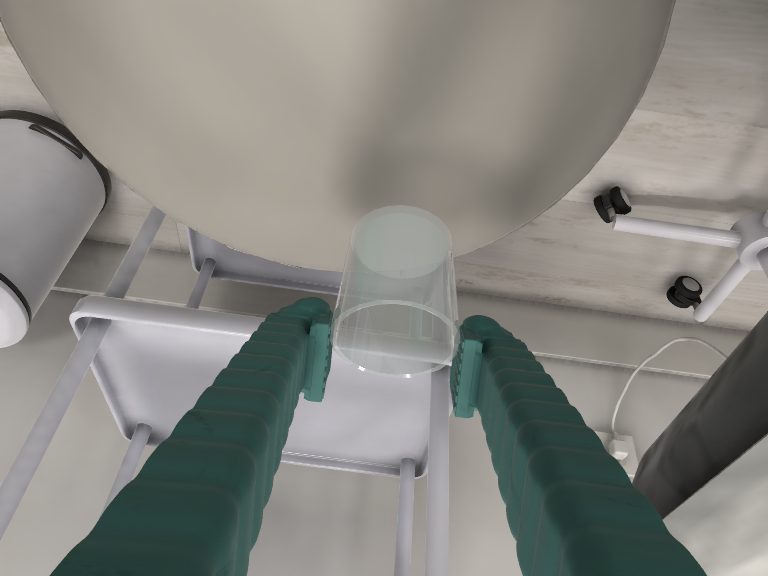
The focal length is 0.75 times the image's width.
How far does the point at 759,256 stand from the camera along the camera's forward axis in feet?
3.107

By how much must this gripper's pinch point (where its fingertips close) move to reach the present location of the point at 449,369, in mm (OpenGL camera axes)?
(74, -63, -395)

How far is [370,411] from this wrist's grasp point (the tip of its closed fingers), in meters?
0.501

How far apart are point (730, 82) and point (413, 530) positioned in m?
0.867

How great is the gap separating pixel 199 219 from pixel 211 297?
0.809 meters

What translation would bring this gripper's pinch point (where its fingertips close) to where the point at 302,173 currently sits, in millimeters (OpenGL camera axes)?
(-58, 109, -79)

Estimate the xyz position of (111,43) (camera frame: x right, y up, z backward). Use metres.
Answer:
(-0.154, 0.138, -0.327)

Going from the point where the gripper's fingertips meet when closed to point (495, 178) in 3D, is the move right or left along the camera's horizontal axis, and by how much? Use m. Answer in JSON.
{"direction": "right", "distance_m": 0.068}

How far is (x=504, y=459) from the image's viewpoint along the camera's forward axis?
182mm

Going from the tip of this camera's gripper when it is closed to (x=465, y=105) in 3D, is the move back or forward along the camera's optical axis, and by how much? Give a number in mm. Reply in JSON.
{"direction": "forward", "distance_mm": 34}

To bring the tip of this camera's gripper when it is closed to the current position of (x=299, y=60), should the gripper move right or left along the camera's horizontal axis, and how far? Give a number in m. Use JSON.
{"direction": "left", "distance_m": 0.051}

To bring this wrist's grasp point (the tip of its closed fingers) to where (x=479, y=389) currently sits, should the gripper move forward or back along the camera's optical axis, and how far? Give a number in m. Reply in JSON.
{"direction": "back", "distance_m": 0.036}

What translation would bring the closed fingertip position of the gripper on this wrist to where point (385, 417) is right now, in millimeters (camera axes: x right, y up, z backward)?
(-2, -142, -491)

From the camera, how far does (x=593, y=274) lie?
1.229m

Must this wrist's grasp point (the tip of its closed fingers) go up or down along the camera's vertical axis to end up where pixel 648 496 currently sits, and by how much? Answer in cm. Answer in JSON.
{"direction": "down", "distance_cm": 7.1}

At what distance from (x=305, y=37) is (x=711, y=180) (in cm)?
95.6

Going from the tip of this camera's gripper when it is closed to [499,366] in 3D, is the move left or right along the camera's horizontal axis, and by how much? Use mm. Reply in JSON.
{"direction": "right", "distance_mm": 42}

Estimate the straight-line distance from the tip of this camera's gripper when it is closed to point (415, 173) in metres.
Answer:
0.131

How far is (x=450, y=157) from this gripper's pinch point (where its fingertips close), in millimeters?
136

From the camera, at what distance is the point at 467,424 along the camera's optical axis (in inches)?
42.92
